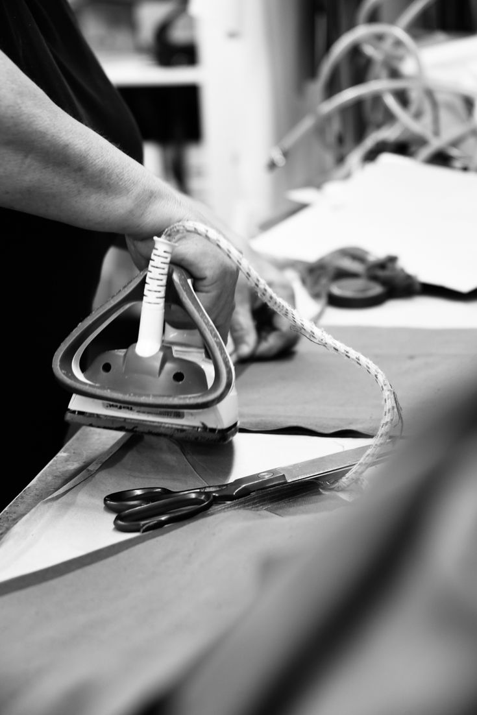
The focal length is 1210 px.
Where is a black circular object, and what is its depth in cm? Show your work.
Pixel: (356, 293)
Edge pixels: (328, 292), (387, 293)
Size in pixels = √((387 − 328)² + (293 − 292)²) = 59 px
Real size ≈ 7.8 cm
Distance = focal length × real size ÷ size in pixels = 1210 × 7.8 ÷ 59 = 160.0 cm
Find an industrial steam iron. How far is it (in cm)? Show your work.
Pixel: (152, 362)
Edge pixels: (102, 306), (222, 442)
Size in pixels = √((222 − 102)² + (442 − 306)²) = 181 px
Real size ≈ 17.1 cm
Distance = focal length × real size ÷ size in pixels = 1210 × 17.1 ÷ 181 = 114.3 cm
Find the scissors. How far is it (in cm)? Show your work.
Pixel: (202, 498)
Edge pixels: (116, 518), (386, 453)
Size in pixels = √((386 − 116)² + (518 − 453)²) = 278 px
Real size ≈ 25.0 cm
Distance = focal length × real size ÷ size in pixels = 1210 × 25.0 ÷ 278 = 108.8 cm
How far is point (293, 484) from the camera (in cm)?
109.8
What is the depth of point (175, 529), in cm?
104.3
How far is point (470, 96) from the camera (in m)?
2.20
